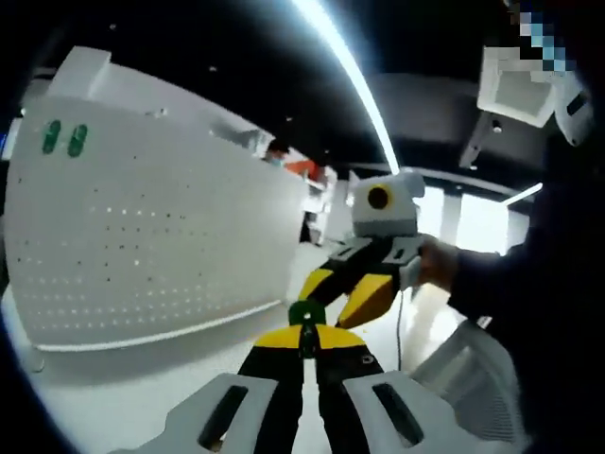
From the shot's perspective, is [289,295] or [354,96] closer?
[289,295]

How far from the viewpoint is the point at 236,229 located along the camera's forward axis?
0.393m

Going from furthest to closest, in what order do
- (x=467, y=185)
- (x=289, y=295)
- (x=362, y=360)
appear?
(x=467, y=185), (x=289, y=295), (x=362, y=360)

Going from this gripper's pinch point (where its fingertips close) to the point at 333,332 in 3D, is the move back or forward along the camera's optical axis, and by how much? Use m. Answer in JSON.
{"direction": "back", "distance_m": 0.029}

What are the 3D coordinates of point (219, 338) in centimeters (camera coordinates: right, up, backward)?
(-17.1, -21.4, -33.6)

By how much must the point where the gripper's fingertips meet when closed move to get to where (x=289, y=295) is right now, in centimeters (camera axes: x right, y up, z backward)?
(-5.0, -16.6, -52.8)

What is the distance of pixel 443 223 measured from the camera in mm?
4518

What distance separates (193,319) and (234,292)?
118mm

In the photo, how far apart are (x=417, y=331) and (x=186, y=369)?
23.50 inches

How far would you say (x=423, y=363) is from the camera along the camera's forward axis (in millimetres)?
252

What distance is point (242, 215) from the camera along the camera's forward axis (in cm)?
40.0

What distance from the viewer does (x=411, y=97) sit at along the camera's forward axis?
2083 millimetres

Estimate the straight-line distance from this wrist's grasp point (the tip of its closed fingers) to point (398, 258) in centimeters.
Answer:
9.6

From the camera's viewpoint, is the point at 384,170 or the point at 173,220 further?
the point at 384,170

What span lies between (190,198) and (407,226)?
0.316 m

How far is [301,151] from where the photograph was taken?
13.787 feet

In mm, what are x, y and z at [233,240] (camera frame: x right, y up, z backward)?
(-145, -19, -392)

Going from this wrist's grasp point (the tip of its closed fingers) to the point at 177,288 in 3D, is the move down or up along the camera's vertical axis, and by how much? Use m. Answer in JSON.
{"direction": "down", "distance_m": 0.049}

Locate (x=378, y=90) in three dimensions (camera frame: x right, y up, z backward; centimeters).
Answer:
(102.7, 197.3, -217.9)

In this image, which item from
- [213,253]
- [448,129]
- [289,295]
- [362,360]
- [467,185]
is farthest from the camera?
[467,185]

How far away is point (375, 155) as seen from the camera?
426.5 cm

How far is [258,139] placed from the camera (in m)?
2.721

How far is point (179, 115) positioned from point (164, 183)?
257.4 centimetres

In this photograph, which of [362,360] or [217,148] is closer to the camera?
[362,360]

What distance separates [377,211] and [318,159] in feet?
15.525

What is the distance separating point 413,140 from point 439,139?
53.7 cm

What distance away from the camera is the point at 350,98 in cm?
245.8
